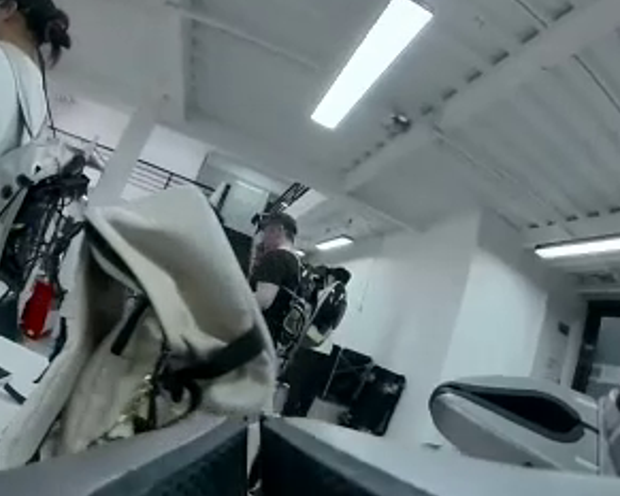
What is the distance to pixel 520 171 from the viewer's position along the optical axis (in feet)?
8.858

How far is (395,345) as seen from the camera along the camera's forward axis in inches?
149.13

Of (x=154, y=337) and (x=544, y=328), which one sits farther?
(x=544, y=328)

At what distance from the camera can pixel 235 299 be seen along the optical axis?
30.5cm

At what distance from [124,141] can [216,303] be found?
3554mm

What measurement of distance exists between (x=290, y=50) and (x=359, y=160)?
150.4cm

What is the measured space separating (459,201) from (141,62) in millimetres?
3654

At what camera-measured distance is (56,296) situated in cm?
244.4

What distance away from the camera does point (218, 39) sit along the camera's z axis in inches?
90.50

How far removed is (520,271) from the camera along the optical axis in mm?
3572

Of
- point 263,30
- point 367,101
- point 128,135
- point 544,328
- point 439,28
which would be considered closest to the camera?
point 439,28

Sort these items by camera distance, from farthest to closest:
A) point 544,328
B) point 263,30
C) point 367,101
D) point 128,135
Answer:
1. point 544,328
2. point 128,135
3. point 367,101
4. point 263,30

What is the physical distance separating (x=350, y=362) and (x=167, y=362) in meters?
3.976

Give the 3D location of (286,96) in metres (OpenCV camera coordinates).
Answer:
(-0.184, -1.388, 2.825)

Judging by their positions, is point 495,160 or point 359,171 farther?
point 359,171

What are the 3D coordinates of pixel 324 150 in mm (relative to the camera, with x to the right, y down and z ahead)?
(177, -1071, 3497)

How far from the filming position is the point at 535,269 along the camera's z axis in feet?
12.105

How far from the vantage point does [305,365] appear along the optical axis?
3.346 metres

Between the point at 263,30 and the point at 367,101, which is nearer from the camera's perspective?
the point at 263,30

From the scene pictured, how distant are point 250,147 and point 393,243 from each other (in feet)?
7.936

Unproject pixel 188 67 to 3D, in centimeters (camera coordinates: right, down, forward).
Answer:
(-102.6, -164.0, 254.5)

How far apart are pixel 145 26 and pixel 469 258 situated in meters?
3.768

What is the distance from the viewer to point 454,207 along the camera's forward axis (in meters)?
3.734
